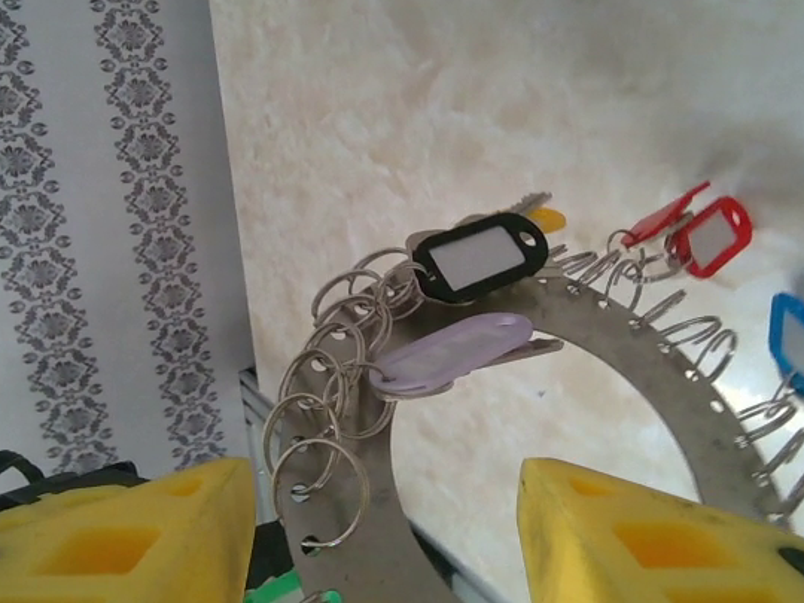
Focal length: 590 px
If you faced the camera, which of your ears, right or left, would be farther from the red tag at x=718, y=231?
Right

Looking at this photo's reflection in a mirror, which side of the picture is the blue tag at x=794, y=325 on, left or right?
Left

